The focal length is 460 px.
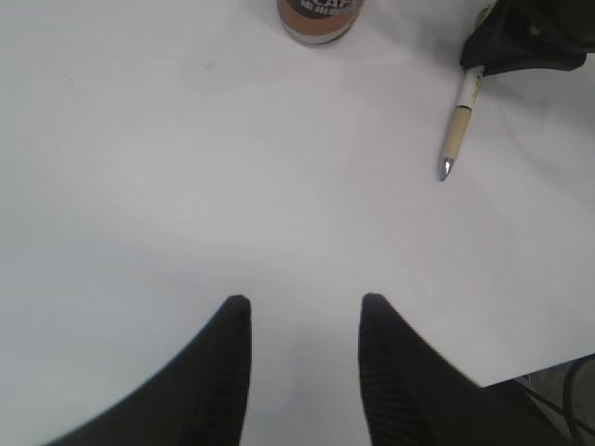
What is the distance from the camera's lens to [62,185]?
297mm

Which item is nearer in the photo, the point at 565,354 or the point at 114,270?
the point at 114,270

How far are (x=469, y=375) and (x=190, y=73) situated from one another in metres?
0.284

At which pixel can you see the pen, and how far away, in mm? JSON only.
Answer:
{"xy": [458, 125], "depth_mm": 324}

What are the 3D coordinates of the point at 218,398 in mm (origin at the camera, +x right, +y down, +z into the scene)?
(-14, 33, 80)

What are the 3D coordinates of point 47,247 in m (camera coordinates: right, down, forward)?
(-0.158, 0.026, 0.292)

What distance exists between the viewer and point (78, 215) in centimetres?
29.7

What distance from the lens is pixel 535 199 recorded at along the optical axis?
33.9 centimetres

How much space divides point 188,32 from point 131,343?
21.1cm

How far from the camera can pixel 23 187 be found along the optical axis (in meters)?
0.294

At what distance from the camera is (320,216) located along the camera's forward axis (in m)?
0.317

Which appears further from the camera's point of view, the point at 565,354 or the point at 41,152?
the point at 565,354

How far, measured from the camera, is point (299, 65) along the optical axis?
326 millimetres

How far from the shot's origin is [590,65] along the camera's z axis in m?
0.355

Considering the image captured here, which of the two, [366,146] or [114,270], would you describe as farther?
[366,146]

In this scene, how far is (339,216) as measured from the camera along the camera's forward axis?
12.55 inches

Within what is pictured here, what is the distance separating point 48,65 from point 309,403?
28.1cm

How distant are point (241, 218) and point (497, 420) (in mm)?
254
